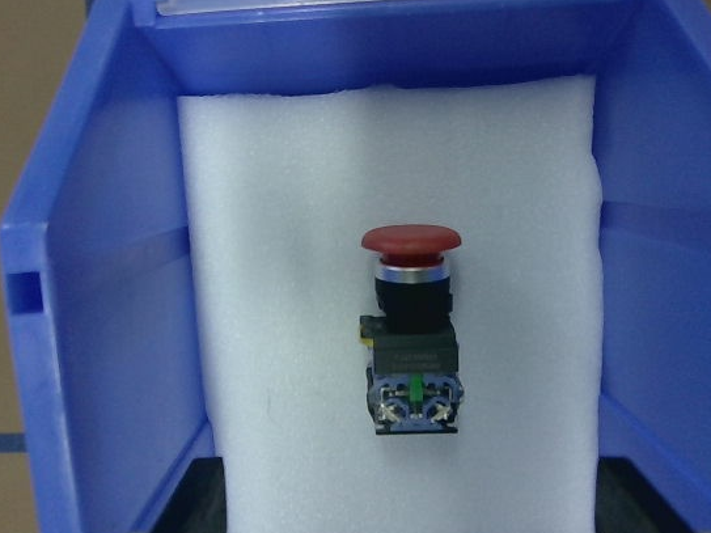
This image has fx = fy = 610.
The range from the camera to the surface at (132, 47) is 8.0 inches.
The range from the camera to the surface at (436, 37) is 8.5 inches.
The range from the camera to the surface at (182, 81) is 9.3 inches.
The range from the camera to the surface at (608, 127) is 9.2 inches.
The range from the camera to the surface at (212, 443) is 10.3 inches.
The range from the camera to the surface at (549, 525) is 10.6 inches.
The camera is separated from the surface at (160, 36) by 8.3 inches.
